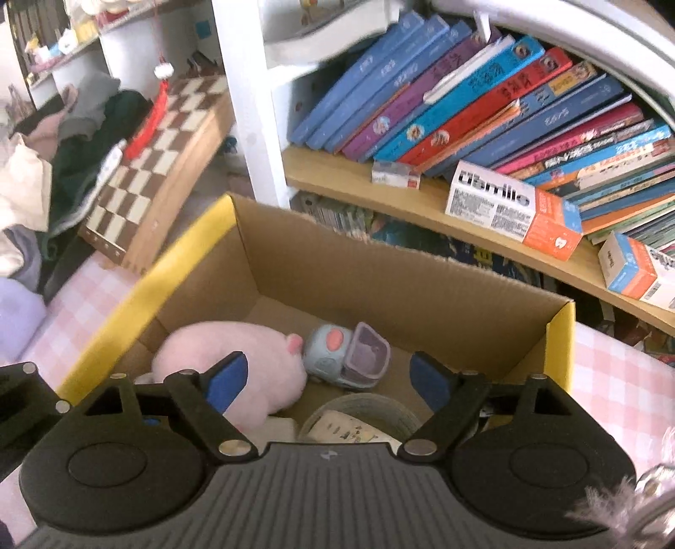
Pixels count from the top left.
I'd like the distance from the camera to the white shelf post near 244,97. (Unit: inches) 10.8 inches
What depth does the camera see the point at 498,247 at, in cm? 27.9 centimetres
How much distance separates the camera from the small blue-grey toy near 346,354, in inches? 8.3 inches
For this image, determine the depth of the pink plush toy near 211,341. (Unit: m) 0.170 metres
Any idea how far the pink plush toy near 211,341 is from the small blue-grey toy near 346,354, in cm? 9.1 centimetres
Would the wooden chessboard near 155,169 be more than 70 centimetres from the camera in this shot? no
